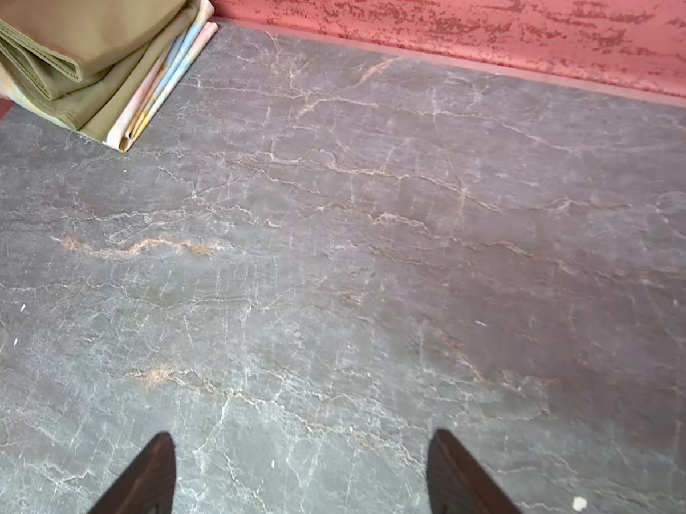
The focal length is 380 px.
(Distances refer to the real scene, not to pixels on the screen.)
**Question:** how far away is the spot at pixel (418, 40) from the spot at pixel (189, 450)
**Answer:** Approx. 0.403 metres.

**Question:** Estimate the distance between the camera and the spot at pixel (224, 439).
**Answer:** Approx. 0.258 metres.

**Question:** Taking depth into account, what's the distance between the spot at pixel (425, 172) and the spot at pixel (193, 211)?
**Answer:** Approx. 0.205 metres.

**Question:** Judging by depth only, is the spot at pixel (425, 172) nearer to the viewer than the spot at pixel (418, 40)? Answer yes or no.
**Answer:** Yes.

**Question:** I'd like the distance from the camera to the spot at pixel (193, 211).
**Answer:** Approx. 0.336 metres.

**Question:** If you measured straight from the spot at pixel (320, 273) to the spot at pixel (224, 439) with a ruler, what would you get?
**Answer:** Approx. 0.128 metres.

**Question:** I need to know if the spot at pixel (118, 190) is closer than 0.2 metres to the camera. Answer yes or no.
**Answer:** No.

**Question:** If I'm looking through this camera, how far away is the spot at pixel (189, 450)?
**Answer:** Approx. 0.257 metres.

